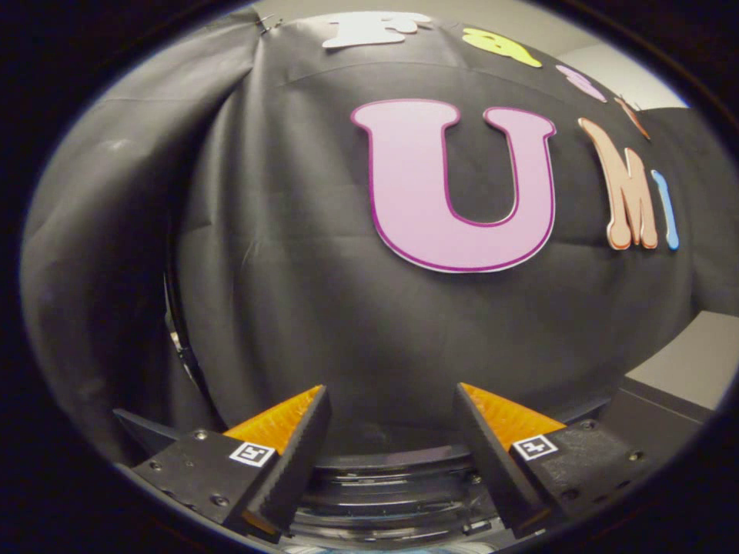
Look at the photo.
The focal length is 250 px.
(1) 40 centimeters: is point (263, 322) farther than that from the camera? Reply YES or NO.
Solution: NO
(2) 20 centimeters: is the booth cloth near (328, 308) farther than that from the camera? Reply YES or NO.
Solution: YES
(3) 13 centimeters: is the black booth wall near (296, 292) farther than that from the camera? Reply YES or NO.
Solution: YES
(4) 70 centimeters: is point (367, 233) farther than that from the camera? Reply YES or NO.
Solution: NO
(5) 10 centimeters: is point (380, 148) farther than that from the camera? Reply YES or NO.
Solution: YES
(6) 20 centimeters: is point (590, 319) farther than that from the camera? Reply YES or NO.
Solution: YES
